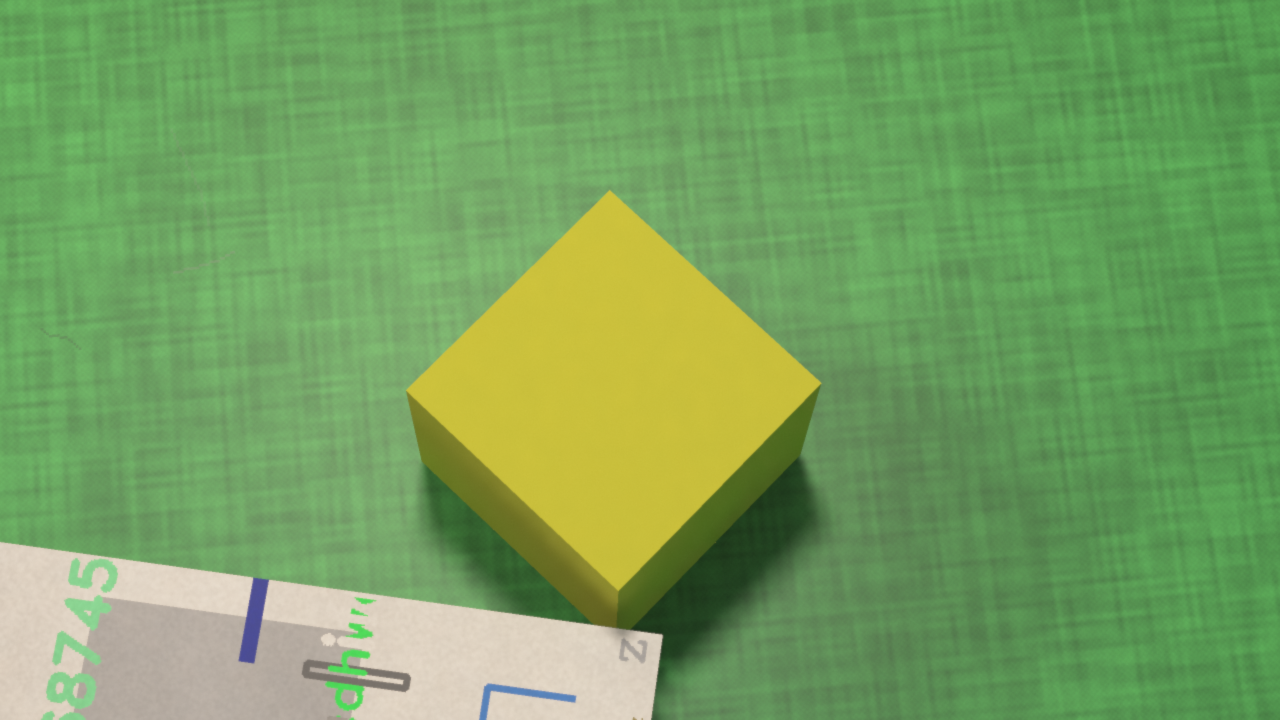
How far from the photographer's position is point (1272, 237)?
18.82 inches

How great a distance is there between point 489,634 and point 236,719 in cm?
3.9

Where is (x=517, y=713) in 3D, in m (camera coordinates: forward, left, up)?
(0.427, 0.018, -0.051)

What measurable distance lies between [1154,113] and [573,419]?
12.2 centimetres

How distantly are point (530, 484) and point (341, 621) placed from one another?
1.42 inches

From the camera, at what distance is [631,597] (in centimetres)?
43.2

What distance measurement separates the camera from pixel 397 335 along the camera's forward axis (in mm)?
471

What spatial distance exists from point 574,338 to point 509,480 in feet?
0.076

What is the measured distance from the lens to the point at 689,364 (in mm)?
426

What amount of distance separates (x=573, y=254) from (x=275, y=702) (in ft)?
0.257

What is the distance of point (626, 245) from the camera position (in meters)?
0.431

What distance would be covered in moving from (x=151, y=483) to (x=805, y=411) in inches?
4.19

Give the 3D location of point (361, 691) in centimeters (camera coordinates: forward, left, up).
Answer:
(42.7, 4.1, -4.8)

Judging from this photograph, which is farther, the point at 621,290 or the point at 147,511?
the point at 147,511

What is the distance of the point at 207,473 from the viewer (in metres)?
0.464

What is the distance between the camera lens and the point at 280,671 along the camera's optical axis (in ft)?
1.404

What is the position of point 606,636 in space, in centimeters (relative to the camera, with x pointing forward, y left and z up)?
(43.0, 0.5, -4.1)

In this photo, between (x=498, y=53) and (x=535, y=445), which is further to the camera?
(x=498, y=53)

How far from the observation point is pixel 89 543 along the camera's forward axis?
461mm

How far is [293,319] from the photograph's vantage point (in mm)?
471
